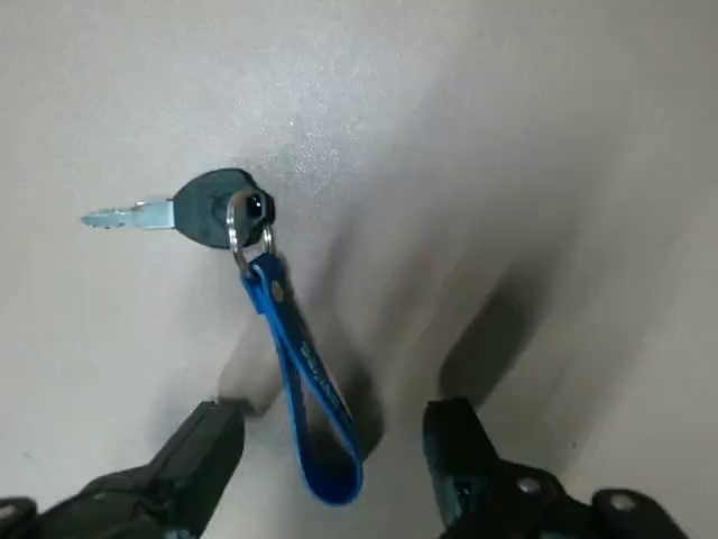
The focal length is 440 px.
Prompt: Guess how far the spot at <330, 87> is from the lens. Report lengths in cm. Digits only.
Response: 15.0

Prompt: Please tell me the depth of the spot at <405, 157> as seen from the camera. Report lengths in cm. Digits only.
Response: 15.5

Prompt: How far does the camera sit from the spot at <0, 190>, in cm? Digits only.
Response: 15.2

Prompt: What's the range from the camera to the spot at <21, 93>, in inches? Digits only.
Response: 5.8

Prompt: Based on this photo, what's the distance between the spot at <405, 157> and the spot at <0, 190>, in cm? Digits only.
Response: 14.3

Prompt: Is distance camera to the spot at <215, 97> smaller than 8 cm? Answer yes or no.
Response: no

